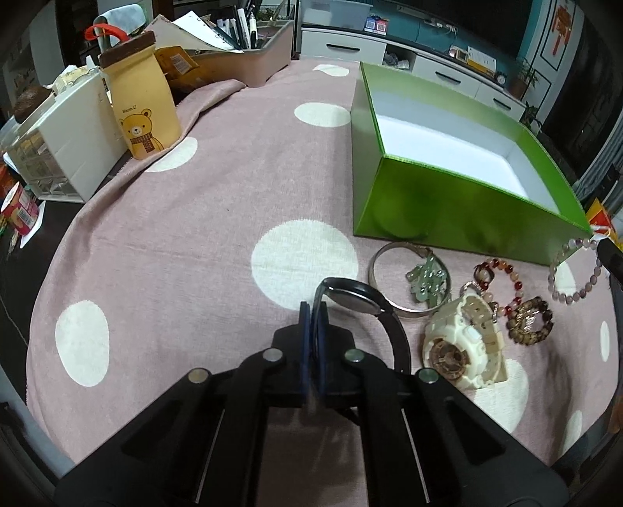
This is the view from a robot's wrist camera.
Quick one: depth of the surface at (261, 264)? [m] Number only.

0.16

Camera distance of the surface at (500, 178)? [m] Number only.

0.24

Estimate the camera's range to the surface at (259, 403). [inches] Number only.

2

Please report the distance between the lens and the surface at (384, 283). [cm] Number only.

16

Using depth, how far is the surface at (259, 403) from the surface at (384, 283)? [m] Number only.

0.12

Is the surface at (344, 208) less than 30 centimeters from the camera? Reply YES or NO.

YES

